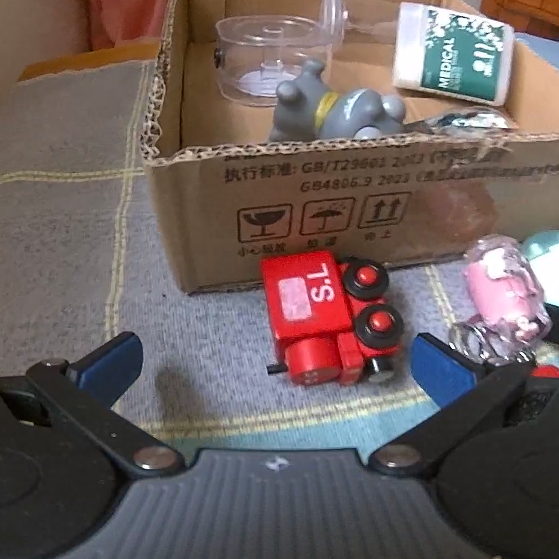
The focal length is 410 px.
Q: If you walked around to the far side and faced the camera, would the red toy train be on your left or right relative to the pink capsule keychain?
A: Right
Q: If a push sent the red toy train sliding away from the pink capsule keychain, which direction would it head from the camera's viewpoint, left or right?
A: Left
